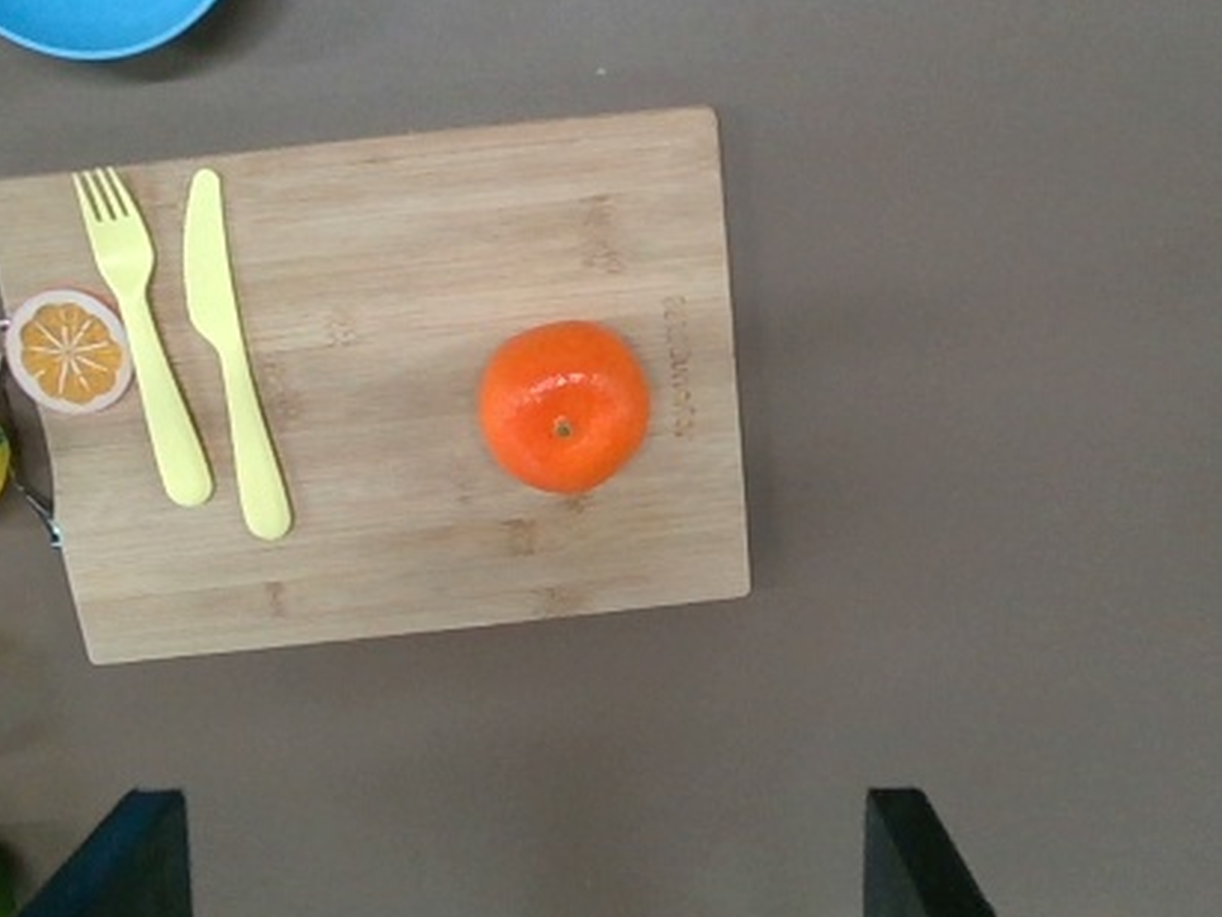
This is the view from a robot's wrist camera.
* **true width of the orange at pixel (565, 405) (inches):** 3
